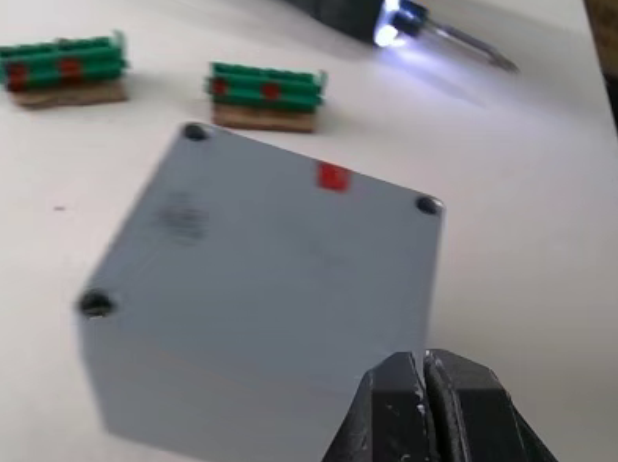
the green connector at (231, 85) real-world length = 2 inches
